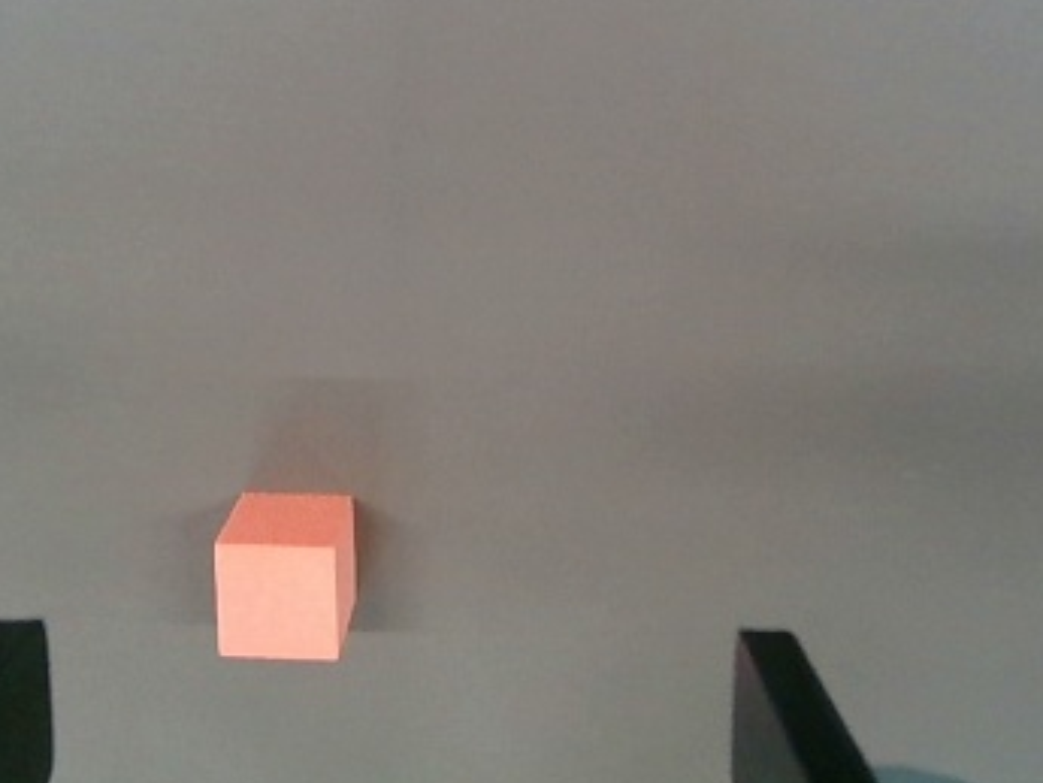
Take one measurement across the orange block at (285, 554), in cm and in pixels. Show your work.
Real size ≈ 8.1 cm
Edges: (285, 494), (285, 657)
Apparent size = 657 - 494 = 163 px
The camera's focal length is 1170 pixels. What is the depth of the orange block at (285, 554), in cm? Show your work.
Depth = focal length · real size / apparent size = 1170 · 8.1 / 163 = 58.1 cm
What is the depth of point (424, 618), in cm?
64.2
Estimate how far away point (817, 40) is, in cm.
56.2
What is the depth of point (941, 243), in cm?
58.3
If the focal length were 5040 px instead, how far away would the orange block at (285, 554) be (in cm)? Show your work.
Depth = focal length · real size / apparent size = 5040 · 8.1 / 163 = 250.5 cm
